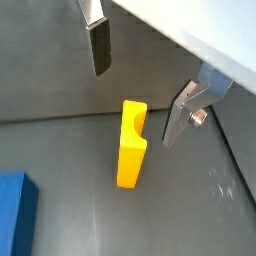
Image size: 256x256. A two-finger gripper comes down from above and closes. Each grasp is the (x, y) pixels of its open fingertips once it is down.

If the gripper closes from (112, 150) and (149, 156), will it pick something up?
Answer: Yes

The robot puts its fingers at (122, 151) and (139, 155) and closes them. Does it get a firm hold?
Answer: No

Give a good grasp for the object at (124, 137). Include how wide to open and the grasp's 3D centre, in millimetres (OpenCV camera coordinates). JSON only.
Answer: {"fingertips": [[119, 108], [144, 181]], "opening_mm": 86, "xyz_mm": [7, 13, 202]}

